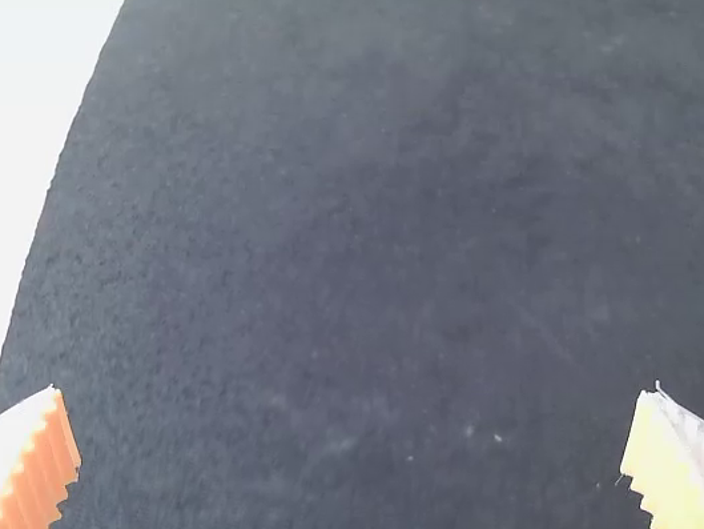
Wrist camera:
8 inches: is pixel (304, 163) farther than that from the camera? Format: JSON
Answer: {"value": true}
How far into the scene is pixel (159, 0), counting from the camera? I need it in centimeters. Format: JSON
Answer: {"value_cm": 67.1}
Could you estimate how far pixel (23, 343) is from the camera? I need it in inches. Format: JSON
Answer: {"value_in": 16.8}
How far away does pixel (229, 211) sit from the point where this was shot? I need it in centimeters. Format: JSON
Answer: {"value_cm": 49.1}
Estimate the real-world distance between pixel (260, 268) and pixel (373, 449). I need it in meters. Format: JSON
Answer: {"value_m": 0.141}
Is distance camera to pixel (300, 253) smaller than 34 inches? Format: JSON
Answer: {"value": true}
